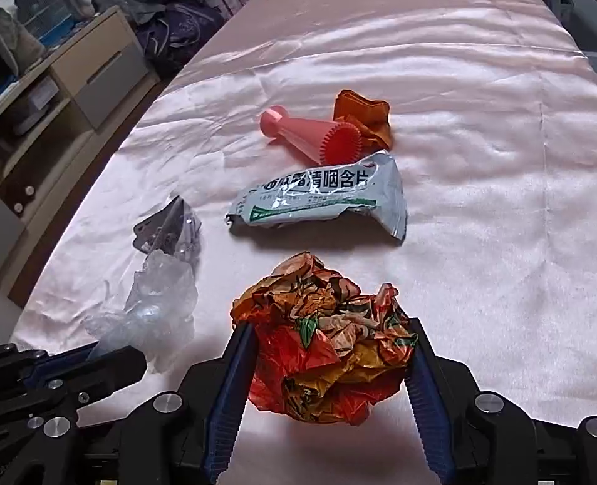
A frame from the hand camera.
<question>Of the surface at <146, 305> and the crumpled orange-and-red printed foil wrapper at <325, 343>, which one is farther from the camera?</question>
<answer>surface at <146, 305></answer>
<question>Under 50 centimetres from the camera, the surface at <334, 61>?</question>
<answer>Yep.</answer>
<question>Give the depth of the surface at <449, 71> relative to the camera. In centimeters, please. Just the number.</question>
<answer>30.3</answer>
<question>Estimate the true distance between the crumpled orange-and-red printed foil wrapper at <325, 343> and the surface at <406, 223>. In centimeters, please. Just the number.</question>
<answer>14.4</answer>
<question>Give me the range from the camera to the surface at <79, 316>. In centimeters, please. Just the number.</question>
<answer>27.7</answer>
